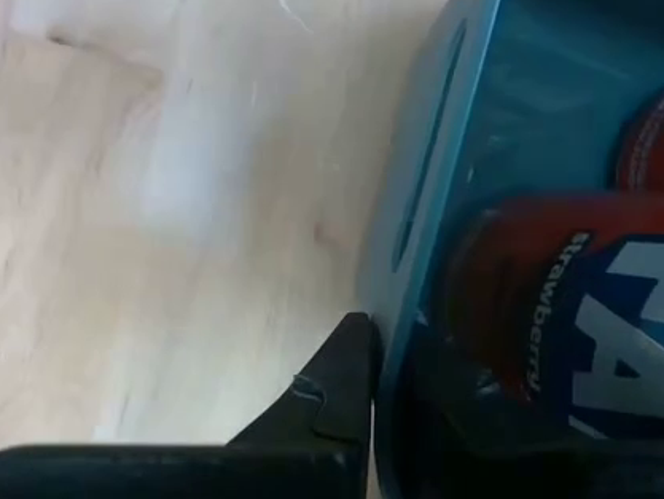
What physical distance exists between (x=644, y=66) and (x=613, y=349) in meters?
0.112

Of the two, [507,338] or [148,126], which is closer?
[507,338]

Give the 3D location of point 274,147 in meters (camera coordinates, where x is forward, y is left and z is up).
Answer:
(0.155, 0.017, 0.030)

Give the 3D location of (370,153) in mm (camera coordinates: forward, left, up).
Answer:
(159, -12, 29)

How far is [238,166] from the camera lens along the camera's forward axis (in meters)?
0.154

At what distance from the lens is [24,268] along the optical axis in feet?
0.489

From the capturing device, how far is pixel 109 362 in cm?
15.6

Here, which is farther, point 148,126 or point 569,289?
point 148,126

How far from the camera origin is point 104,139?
14.8 centimetres

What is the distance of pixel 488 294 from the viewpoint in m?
0.121

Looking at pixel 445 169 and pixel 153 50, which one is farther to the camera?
pixel 153 50

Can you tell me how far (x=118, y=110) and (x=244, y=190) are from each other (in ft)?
0.136

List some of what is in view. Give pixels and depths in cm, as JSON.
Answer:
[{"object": "red can", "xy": [658, 341], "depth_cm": 7.7}]

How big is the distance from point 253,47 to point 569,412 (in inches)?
4.89

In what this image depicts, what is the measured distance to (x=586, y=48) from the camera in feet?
0.504

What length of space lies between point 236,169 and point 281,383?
6.8cm

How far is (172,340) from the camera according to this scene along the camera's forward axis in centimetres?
15.8

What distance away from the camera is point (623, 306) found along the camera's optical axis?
85 mm
